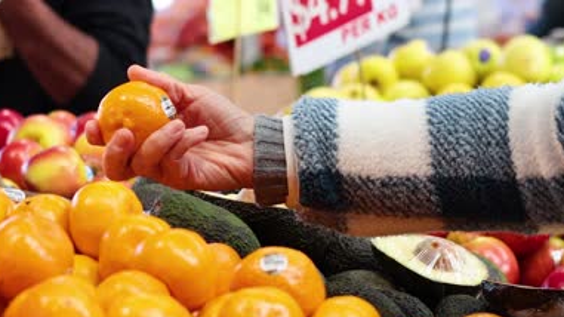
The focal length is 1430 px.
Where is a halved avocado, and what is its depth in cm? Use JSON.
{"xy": [430, 265], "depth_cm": 126.0}
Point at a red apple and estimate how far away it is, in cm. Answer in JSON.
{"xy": [56, 171], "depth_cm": 157.6}
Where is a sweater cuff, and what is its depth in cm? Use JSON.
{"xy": [270, 162], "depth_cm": 110.3}
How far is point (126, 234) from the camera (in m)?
0.989
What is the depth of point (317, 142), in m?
1.062
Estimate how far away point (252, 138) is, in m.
1.130
